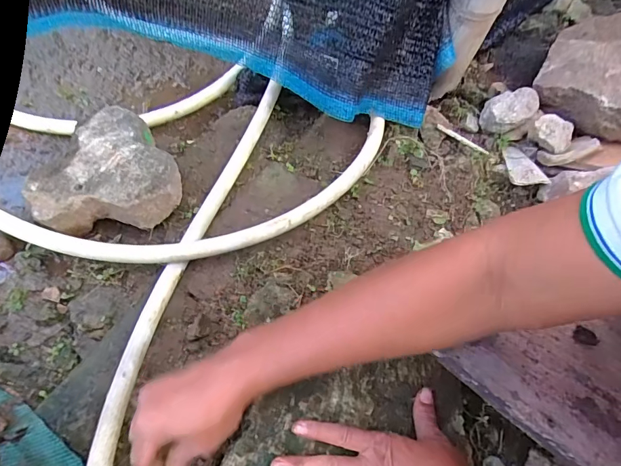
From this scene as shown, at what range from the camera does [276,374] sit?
31.4cm

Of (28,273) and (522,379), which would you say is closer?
(522,379)

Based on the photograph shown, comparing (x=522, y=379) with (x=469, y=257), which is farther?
(x=522, y=379)

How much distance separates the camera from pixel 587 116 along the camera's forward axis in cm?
55.8

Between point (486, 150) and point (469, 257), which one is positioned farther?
point (486, 150)

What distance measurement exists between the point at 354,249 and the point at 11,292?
39.5 cm

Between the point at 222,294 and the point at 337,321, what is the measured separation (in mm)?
208

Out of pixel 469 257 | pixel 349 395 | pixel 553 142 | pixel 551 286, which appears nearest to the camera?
pixel 551 286

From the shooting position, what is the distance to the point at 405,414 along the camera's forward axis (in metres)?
0.390

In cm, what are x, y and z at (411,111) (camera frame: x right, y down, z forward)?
(13.6, -16.5, 56.7)

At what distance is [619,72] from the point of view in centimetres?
53.0

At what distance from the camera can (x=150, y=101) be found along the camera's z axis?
0.638 m

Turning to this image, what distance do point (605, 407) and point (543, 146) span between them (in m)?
0.336

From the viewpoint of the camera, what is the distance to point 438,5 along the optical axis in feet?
1.662

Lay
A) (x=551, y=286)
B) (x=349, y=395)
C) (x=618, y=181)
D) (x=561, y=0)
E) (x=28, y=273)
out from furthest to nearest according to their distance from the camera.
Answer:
(x=561, y=0) > (x=28, y=273) > (x=349, y=395) > (x=551, y=286) > (x=618, y=181)

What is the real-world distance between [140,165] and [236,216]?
126mm

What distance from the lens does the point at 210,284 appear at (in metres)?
0.484

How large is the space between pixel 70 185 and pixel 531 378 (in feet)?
1.676

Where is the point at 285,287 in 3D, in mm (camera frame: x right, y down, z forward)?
(-26, 58, 448)

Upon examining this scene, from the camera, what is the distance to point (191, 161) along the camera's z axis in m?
0.557

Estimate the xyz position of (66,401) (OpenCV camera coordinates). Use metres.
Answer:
(-0.242, 0.167, 0.415)

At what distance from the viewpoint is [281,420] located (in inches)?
14.42

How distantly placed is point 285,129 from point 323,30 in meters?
0.155
